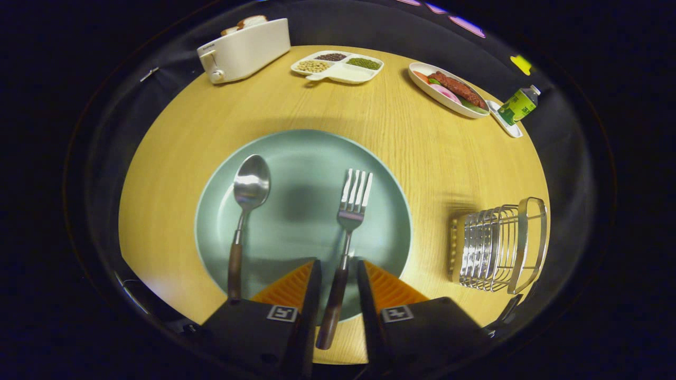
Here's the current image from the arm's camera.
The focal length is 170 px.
Which has the larger depth value, the pale green plate seen at (x=296, y=152) or the spot at pixel (x=365, y=100)?
For the pale green plate seen at (x=296, y=152) versus the spot at pixel (x=365, y=100), the deeper object is the spot at pixel (x=365, y=100).

From the camera, how far is the spot at pixel (x=326, y=266)? Use centimeters.
The camera sees the spot at pixel (x=326, y=266) at a depth of 15 cm.

Depth reading at the spot at pixel (x=280, y=298)? Use centimeters.
Measured from the camera, the spot at pixel (x=280, y=298) is 8 cm away.

Check the photo: how much farther is the spot at pixel (x=353, y=130) than the spot at pixel (x=249, y=294)? Use centimeters.
The distance from the camera to the spot at pixel (x=353, y=130) minus the distance to the spot at pixel (x=249, y=294) comes out to 8 cm.

Can you see whether the spot at pixel (x=234, y=269) or the spot at pixel (x=366, y=150) is farther from the camera?
In this photo, of the spot at pixel (x=234, y=269) and the spot at pixel (x=366, y=150), the more distant one is the spot at pixel (x=366, y=150).

